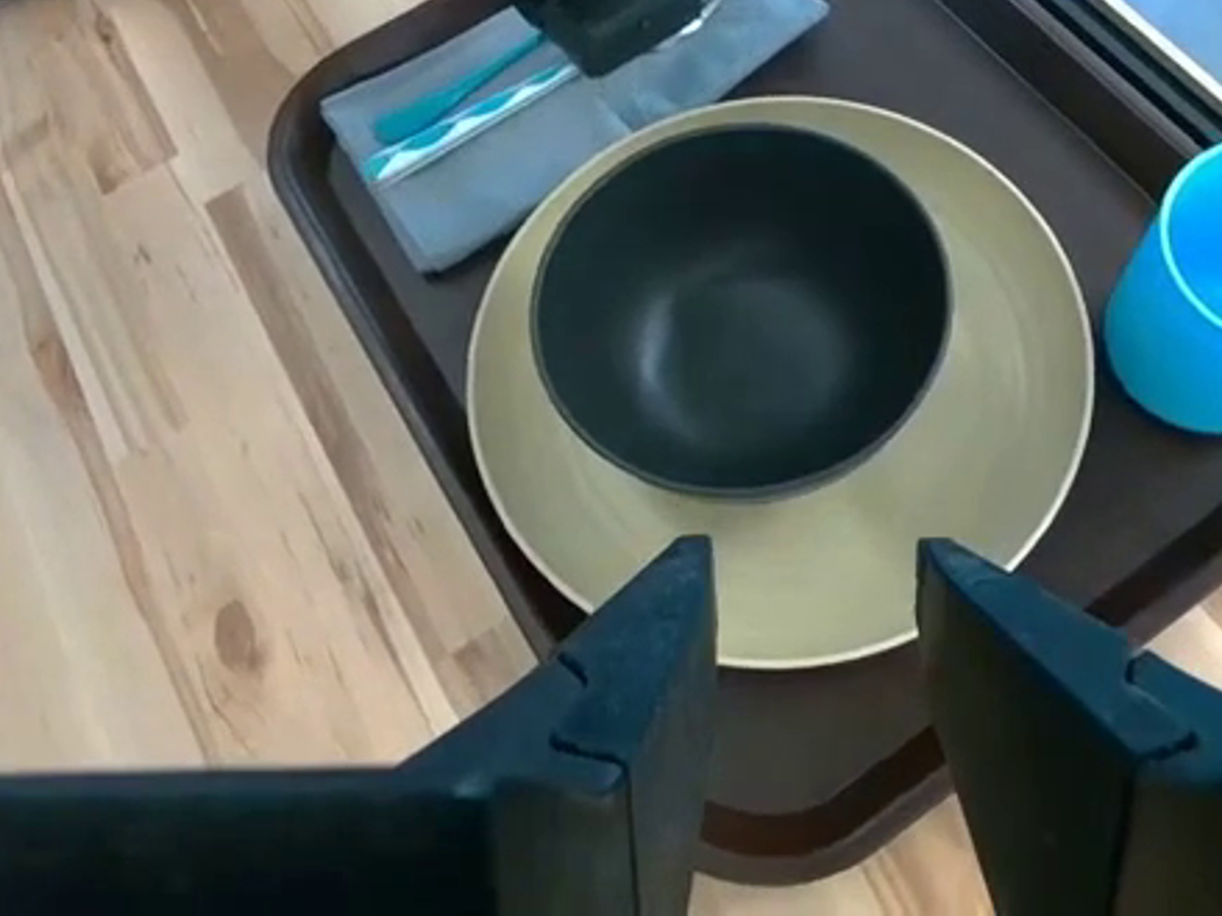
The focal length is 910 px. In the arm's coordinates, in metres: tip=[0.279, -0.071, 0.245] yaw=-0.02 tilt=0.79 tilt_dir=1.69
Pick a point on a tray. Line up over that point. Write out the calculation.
Tray: pixel (939, 43)
Where the gripper would land: (869, 746)
Gap right in the picture ≈ 0.051 m
Gap up in the picture ≈ 0.336 m
Picture right, in the arm's axes = (cos(yaw), sin(yaw)) = (cos(-0.02), sin(-0.02)) = (1.000, -0.020)
Picture up, in the arm's axes = (-sin(yaw), cos(yaw)) = (0.020, 1.000)
Move = gap right · picture right + gap up · picture up = 0.051 · (1.000, -0.020) + 0.336 · (0.020, 1.000) = (0.058, 0.335) m
Goal = tip + move = (0.279, -0.071) + (0.058, 0.335) = (0.337, 0.264) m
Distance to move = √(0.058² + 0.335²) = 0.340 m
Lined up to begin with (within 0.02 m)? 0.340 ≥ 0.02, so no
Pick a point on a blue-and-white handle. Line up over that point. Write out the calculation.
Blue-and-white handle: pixel (402, 160)
Where the gripper would land: (869, 746)
Gap right in the picture ≈ -0.211 m
Gap up in the picture ≈ 0.266 m
Picture right, in the arm's axes = (cos(yaw), sin(yaw)) = (cos(-0.02), sin(-0.02)) = (1.000, -0.020)
Picture up, in the arm's axes = (-sin(yaw), cos(yaw)) = (0.020, 1.000)
Move = gap right · picture right + gap up · picture up = -0.211 · (1.000, -0.020) + 0.266 · (0.020, 1.000) = (-0.206, 0.270) m
Goal = tip + move = (0.279, -0.071) + (-0.206, 0.270) = (0.073, 0.199) m
Distance to move = √((-0.206)² + 0.270²) = 0.340 m
Lined up to begin with (within 0.02 m)? 0.340 ≥ 0.02, so no
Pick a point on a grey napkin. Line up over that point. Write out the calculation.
Grey napkin: pixel (457, 204)
Where the gripper would land: (869, 746)
Gap right in the picture ≈ -0.184 m
Gap up in the picture ≈ 0.243 m
Picture right, in the arm's axes = (cos(yaw), sin(yaw)) = (cos(-0.02), sin(-0.02)) = (1.000, -0.020)
Picture up, in the arm's axes = (-sin(yaw), cos(yaw)) = (0.020, 1.000)
Move = gap right · picture right + gap up · picture up = -0.184 · (1.000, -0.020) + 0.243 · (0.020, 1.000) = (-0.179, 0.247) m
Goal = tip + move = (0.279, -0.071) + (-0.179, 0.247) = (0.100, 0.176) m
Distance to move = √((-0.179)² + 0.247²) = 0.305 m
Lined up to begin with (within 0.02 m)? 0.305 ≥ 0.02, so no
